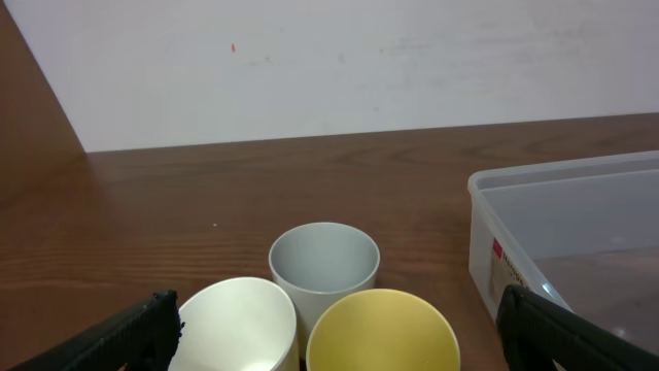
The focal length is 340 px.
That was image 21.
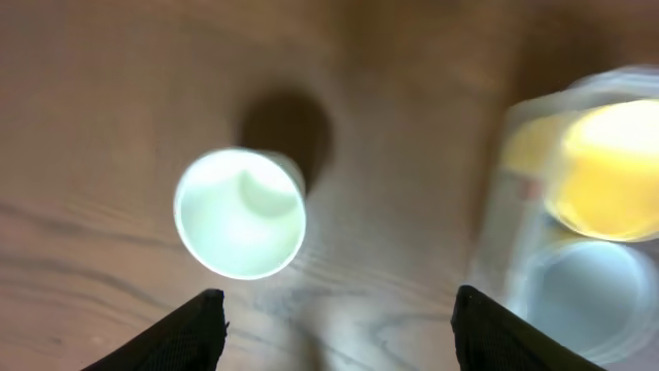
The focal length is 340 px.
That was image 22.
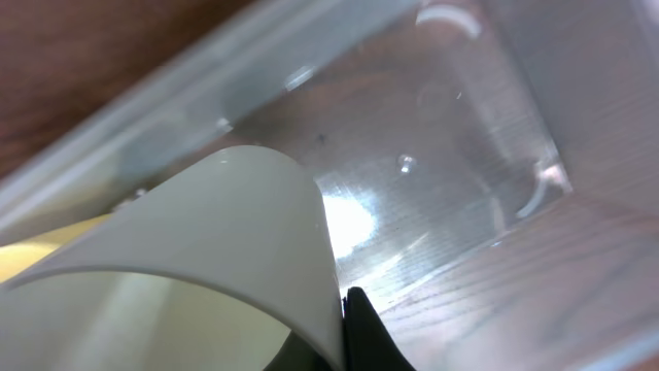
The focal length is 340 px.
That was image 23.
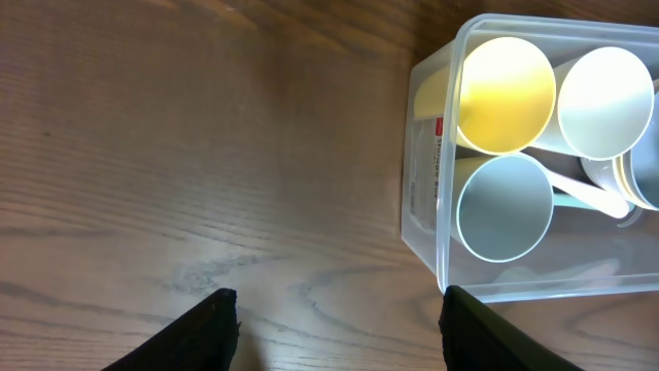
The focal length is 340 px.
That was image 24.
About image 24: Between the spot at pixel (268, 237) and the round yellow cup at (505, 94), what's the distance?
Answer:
around 225 millimeters
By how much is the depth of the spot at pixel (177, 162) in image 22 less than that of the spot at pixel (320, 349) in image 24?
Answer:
43 millimeters
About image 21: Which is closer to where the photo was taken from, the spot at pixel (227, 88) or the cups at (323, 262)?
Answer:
the cups at (323, 262)
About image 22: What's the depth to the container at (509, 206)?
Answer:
around 260 millimeters
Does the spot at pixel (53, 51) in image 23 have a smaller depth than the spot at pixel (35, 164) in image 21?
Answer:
yes
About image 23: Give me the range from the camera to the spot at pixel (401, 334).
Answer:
around 239 millimeters
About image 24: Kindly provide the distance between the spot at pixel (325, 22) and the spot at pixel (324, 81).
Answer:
around 48 millimeters
